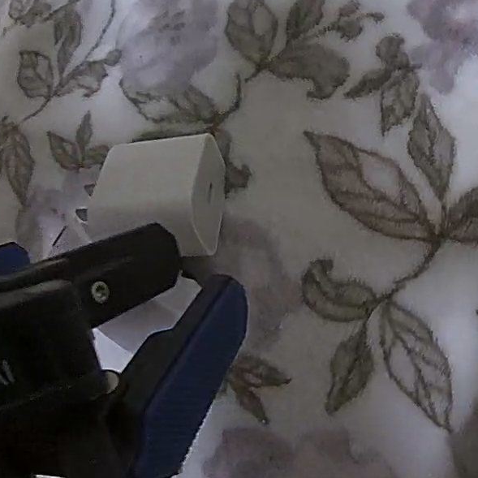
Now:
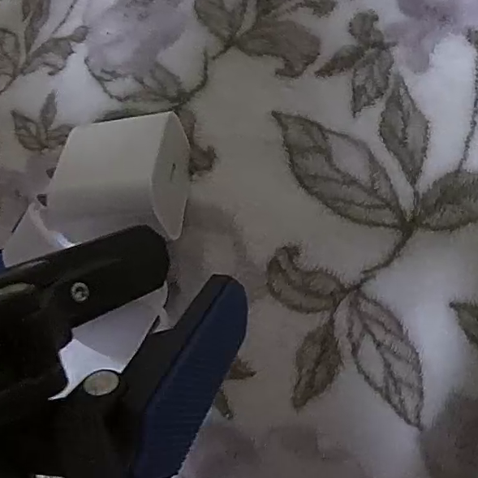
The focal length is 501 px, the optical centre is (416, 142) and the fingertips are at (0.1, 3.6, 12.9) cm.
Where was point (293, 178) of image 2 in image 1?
[326, 194]
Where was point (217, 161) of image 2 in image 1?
[251, 178]
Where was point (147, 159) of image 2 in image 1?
[185, 179]
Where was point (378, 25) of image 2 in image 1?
[404, 48]
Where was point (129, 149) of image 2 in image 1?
[166, 168]
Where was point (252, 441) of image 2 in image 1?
[287, 445]
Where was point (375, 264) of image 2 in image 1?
[405, 275]
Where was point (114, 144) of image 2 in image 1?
[151, 163]
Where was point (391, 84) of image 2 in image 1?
[418, 105]
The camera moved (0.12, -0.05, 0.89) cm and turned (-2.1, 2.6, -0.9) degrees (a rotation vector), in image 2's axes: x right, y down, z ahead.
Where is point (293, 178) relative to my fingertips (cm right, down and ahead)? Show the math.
In image 1: (326, 194)
Lens distortion: small
Without the rotation = (326, 194) rotated by (2.1, -2.6, 0.9) degrees = (302, 174)
Shift in x = 302 - 293 = 9 px, too small to triangulate
Depth by eye: about 16.5 cm
Right of the camera = (x - centre x) * depth / focal length = (293 - 416) * 16.5 / 501 = -4.1 cm
Down from the camera = (y - centre y) * depth / focal length = (178 - 142) * 16.5 / 501 = 1.2 cm
Offset = (right, down, depth) - fingertips = (-4.1, 1.2, 16.5) - (0.1, 3.6, 12.9) = (-4.2, -2.4, 3.6) cm
Is that point where the fingertips would close? no
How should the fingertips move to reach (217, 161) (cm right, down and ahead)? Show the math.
In image 1: (251, 178)
Lens distortion: too large to triangulate
Depth by eye: about 16.9 cm
Right of the camera: about -7.1 cm
Down from the camera: about 0.7 cm
Offset = (right, down, depth) - fingertips = (-7.1, 0.7, 16.9) - (0.1, 3.6, 12.9) = (-7.2, -2.9, 4.0) cm
Is that point where the fingertips would close? no
